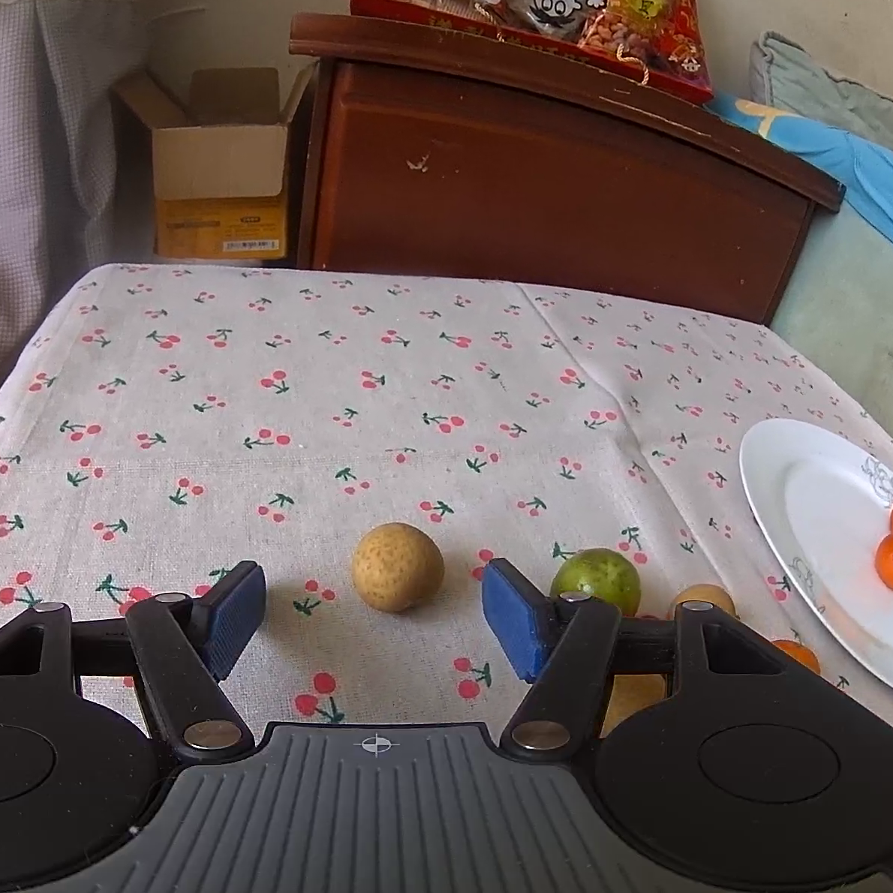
To drag the tan round fruit near (396, 559) away from the green fruit near (600, 572), should I pull it rightward in the picture?
[A] yes
[B] no
[B] no
Suppose the green fruit near (600, 572) moved straight down the image without any sideways drift. Would it end up in the right half of the frame?
[A] yes
[B] no
[A] yes
